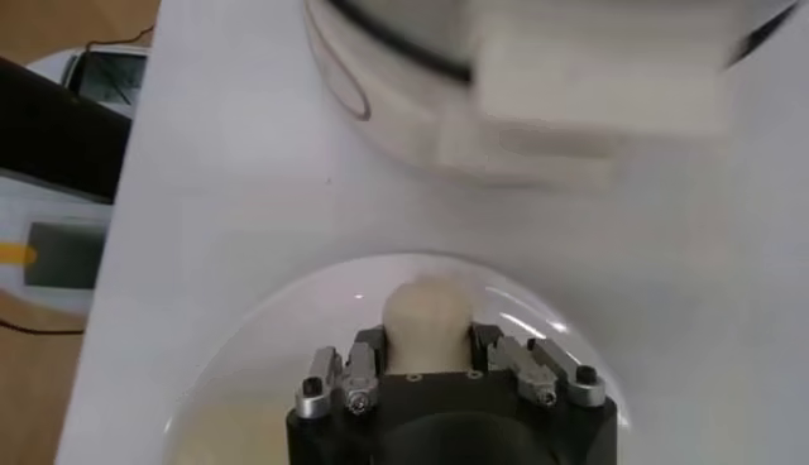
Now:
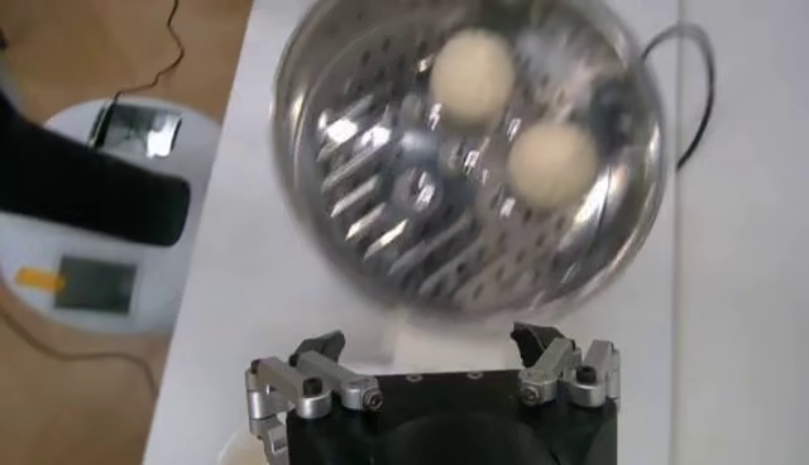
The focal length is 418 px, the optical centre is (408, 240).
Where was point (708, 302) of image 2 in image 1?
out of view
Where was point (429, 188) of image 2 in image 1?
out of view
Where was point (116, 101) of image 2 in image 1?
[89, 49]
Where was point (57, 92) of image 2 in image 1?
[33, 61]
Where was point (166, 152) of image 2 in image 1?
hidden
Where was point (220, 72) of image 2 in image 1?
hidden
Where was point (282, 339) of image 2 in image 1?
[276, 235]
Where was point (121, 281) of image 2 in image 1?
[101, 249]
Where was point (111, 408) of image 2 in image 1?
hidden
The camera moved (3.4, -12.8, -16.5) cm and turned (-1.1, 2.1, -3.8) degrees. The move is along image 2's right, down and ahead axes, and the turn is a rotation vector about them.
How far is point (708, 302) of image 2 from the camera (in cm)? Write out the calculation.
Same point in image 1: out of view, so can't triangulate
Depth ≈ 52.8 cm
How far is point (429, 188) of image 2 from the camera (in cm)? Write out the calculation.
Same point in image 1: out of view, so can't triangulate
Depth ≈ 36.7 cm
